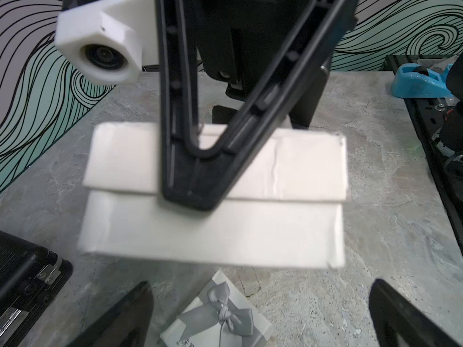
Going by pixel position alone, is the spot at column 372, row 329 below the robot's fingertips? yes
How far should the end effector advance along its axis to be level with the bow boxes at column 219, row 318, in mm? 57 millimetres
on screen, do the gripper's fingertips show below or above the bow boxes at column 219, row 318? above
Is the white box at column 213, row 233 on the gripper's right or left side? left
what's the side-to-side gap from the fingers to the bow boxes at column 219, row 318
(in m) 0.038 metres left
